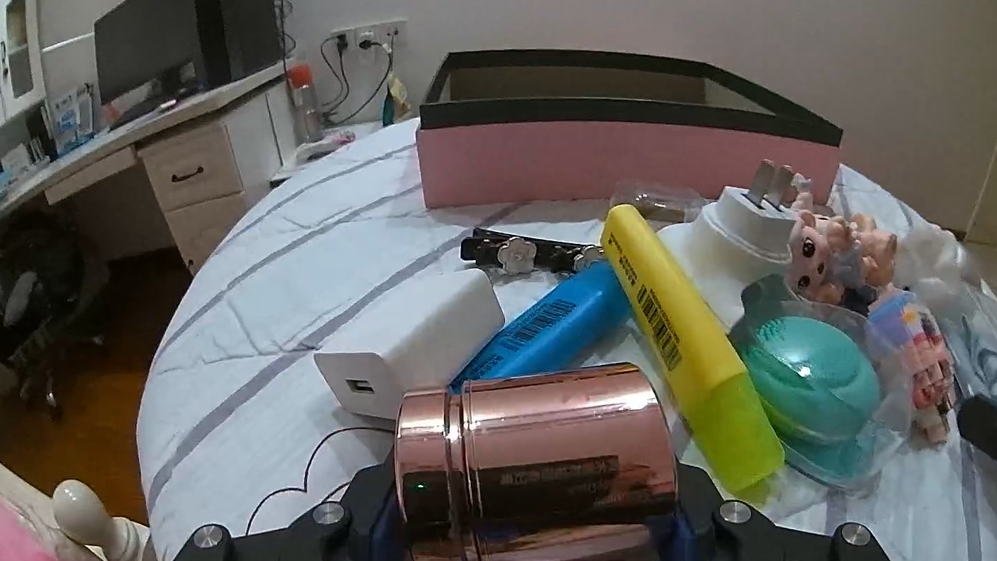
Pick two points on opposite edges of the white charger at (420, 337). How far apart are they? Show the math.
Real size ≈ 6.0 cm
Edge pixels: (338, 401), (491, 283)
Size in pixels = sqrt((491 - 338)^2 + (401 - 283)^2) = 193 px
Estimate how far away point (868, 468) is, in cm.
10.4
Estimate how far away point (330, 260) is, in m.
0.189
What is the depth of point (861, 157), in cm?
148.9
